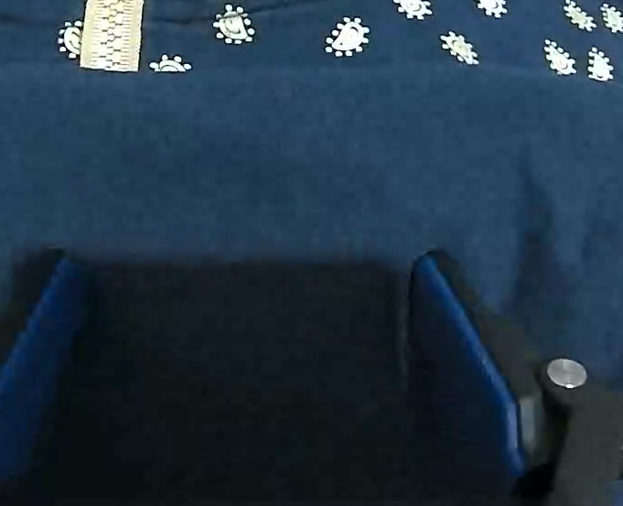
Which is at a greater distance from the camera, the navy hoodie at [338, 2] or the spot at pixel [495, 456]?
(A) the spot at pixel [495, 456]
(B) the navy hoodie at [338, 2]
B
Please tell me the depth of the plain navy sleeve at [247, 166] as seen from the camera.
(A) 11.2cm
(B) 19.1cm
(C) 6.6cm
A
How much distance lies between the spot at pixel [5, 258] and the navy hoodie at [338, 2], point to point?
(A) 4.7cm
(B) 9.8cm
B
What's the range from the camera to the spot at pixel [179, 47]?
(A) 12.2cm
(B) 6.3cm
A
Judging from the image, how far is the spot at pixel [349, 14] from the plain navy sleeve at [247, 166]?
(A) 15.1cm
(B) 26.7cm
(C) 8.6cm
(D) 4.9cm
D
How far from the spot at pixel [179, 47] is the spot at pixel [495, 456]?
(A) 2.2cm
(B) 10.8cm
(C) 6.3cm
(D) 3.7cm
B
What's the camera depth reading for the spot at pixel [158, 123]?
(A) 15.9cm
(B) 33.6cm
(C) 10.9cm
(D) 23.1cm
C
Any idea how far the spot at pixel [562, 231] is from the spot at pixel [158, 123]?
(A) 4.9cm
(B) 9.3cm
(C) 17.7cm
B
